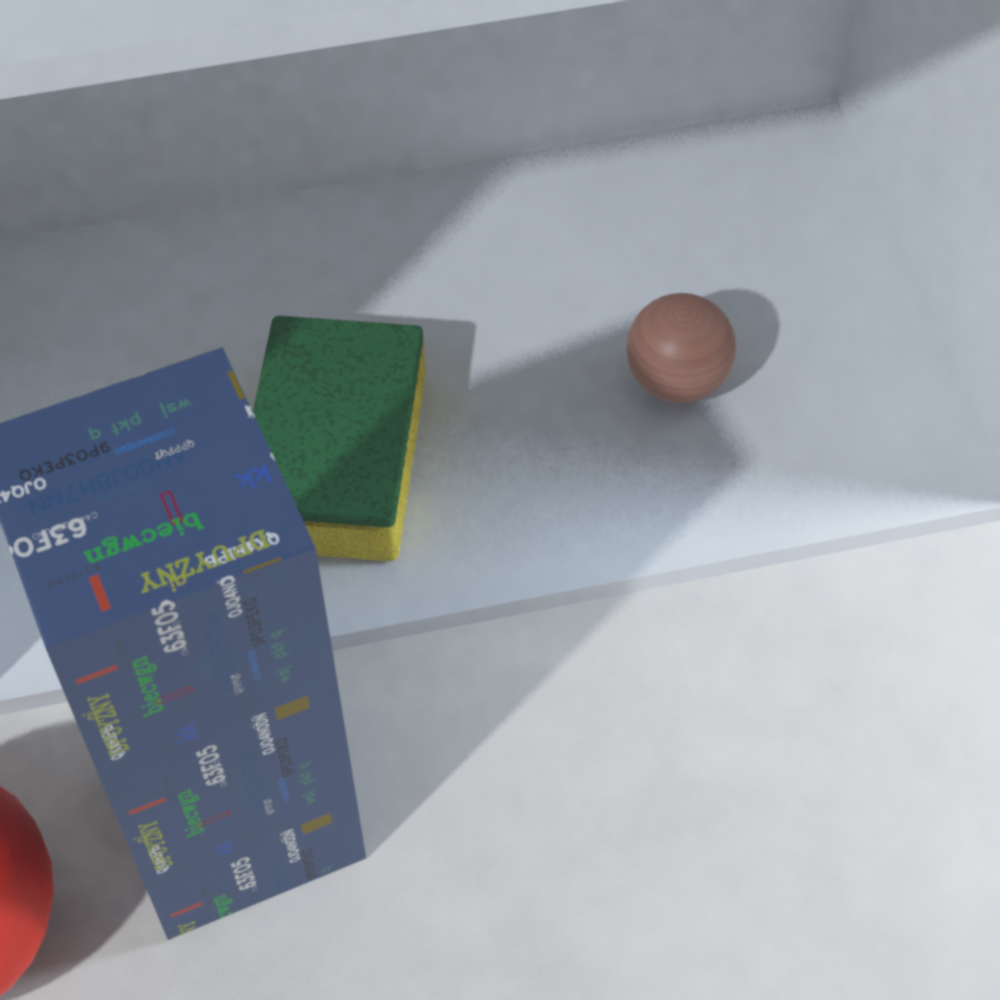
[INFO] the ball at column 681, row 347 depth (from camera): 72.1 cm
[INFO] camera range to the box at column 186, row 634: 49.7 cm
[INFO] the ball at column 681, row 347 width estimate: 4.2 cm
